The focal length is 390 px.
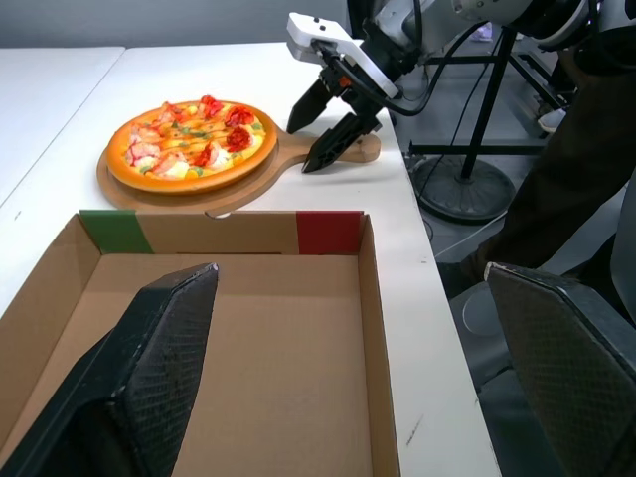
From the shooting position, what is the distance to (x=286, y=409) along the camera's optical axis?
0.234 meters

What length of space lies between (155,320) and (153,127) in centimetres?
37.5

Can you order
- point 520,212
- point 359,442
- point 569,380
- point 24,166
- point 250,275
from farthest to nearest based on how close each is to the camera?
1. point 520,212
2. point 24,166
3. point 250,275
4. point 359,442
5. point 569,380

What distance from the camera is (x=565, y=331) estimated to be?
72 mm

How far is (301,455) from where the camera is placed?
218 mm

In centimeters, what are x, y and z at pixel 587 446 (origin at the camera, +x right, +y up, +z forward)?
(4.5, -3.4, 6.6)

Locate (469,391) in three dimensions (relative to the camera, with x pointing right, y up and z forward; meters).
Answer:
(0.092, -0.091, 0.241)

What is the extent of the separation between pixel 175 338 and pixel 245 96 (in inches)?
18.43

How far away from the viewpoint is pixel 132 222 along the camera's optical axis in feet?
0.955

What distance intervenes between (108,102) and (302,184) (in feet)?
0.996

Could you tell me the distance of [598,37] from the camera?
297 millimetres

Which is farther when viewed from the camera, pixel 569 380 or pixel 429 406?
pixel 429 406

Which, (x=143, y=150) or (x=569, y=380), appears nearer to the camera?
(x=569, y=380)

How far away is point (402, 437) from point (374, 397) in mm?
29

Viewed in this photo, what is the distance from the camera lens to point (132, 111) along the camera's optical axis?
478 mm

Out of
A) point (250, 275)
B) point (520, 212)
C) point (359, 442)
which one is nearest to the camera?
point (359, 442)

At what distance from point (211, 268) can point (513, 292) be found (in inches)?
2.82

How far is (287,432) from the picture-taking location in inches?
8.88

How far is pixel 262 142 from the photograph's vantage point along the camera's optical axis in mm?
375

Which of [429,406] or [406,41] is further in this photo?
[406,41]

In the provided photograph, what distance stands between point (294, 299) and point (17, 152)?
1.209 feet

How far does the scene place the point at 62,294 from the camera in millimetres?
275

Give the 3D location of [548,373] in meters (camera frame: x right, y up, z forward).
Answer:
(0.045, -0.026, 0.077)
